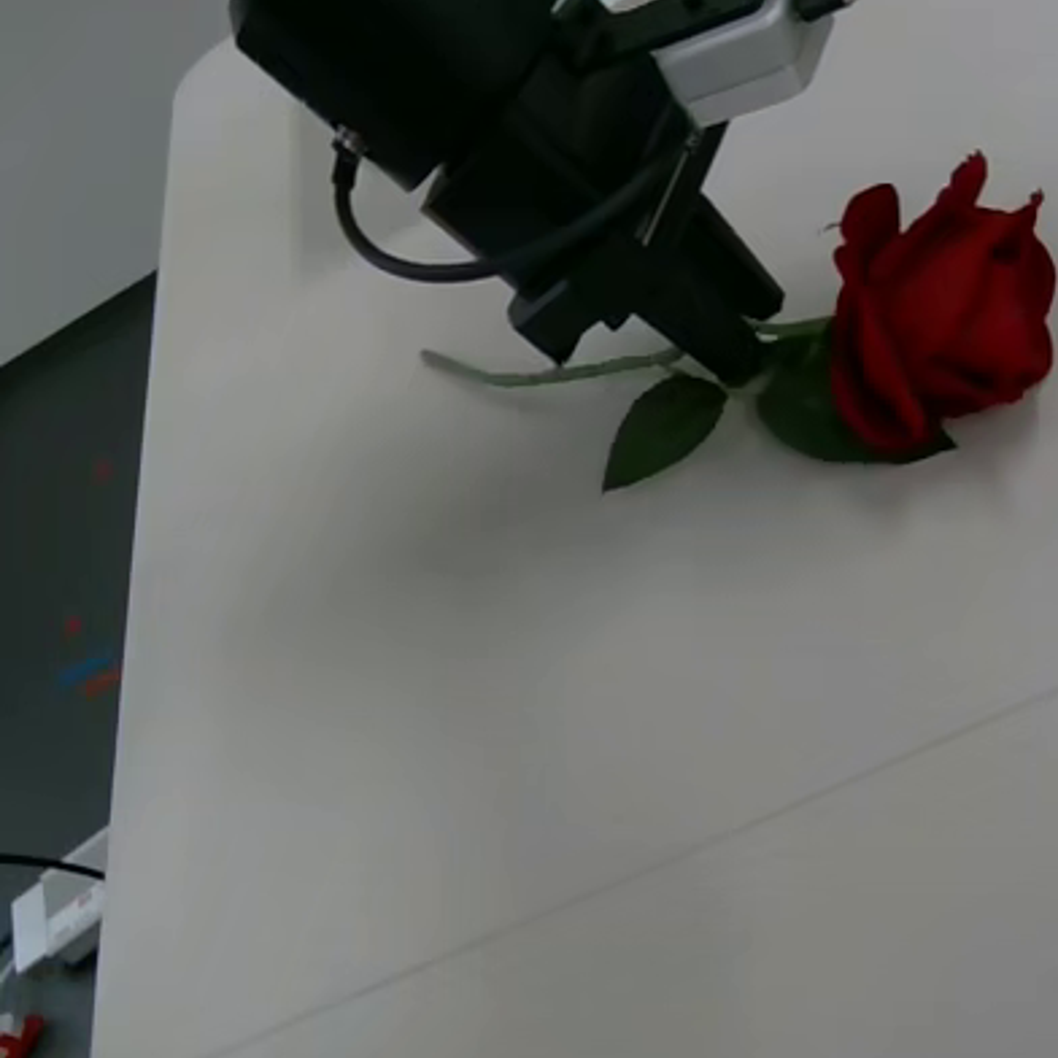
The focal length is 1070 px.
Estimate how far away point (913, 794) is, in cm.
30.6
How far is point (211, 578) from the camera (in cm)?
51.0
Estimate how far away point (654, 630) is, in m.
0.378
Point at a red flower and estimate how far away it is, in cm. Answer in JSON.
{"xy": [959, 309], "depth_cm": 30.6}
